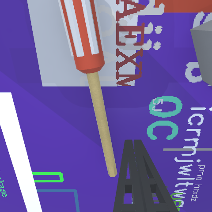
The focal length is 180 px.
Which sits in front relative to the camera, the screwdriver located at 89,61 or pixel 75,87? screwdriver located at 89,61
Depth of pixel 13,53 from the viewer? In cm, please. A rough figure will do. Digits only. 11
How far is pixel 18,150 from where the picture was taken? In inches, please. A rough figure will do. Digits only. 6
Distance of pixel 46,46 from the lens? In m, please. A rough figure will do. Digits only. 0.11
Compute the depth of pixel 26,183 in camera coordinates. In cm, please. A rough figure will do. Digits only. 15
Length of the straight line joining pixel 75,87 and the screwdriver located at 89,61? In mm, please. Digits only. 29
